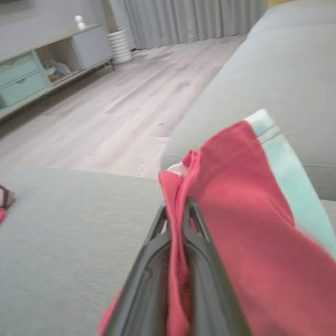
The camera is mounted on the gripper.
Looking at this photo, what's the depth of the point at x=133, y=158?
Options: 4.2m | 7.9m | 1.2m | 2.3m
1.2m
Of the point at x=325, y=44 and the point at x=61, y=75, which has the smaller depth?
Options: the point at x=61, y=75 | the point at x=325, y=44
the point at x=325, y=44
Give me the depth of the point at x=25, y=190.
Options: 0.6m | 0.9m | 0.4m | 0.3m
0.4m
